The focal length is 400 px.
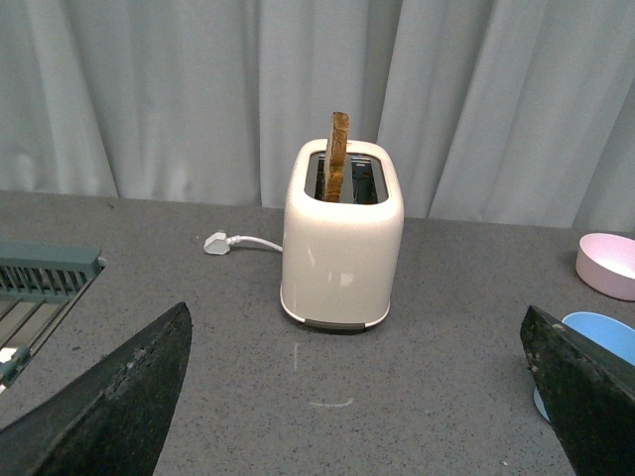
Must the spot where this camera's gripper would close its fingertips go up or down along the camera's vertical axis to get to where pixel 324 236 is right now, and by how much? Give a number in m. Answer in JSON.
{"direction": "up", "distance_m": 0.026}

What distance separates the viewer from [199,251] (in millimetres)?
600

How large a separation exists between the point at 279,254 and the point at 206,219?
6.54 inches

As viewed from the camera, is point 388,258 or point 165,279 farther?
point 165,279

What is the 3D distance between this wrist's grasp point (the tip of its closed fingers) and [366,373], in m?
0.348

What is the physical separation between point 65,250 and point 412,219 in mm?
561

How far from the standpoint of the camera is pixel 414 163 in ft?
2.144

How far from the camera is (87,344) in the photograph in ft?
1.443

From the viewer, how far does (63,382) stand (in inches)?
15.63

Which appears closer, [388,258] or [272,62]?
[388,258]

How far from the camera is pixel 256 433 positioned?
363 mm

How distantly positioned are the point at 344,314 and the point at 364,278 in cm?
5.4

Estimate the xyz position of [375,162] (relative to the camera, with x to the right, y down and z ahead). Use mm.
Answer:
(73, -102, 496)

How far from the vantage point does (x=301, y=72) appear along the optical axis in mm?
590

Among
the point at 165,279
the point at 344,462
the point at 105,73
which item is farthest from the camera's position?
the point at 105,73

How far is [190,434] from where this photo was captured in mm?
358

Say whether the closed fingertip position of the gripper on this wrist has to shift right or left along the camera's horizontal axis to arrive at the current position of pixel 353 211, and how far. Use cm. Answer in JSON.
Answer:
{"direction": "right", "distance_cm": 2.6}

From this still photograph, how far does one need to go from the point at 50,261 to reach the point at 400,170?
54.4 cm

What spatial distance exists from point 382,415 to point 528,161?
1.619 ft

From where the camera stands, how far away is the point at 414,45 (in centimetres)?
54.7

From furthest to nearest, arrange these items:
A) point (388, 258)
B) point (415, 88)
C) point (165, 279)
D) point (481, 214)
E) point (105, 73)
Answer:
point (481, 214) → point (105, 73) → point (415, 88) → point (165, 279) → point (388, 258)

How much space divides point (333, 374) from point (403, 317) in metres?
0.129

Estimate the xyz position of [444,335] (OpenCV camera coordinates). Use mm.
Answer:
(155, 111, 478)

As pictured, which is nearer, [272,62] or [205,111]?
[272,62]

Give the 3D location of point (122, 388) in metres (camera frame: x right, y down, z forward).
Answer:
(-0.034, 0.025, 0.069)

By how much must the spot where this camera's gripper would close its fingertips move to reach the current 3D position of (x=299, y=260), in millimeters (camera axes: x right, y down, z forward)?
(-29, -1, 321)

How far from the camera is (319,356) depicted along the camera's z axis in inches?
17.36
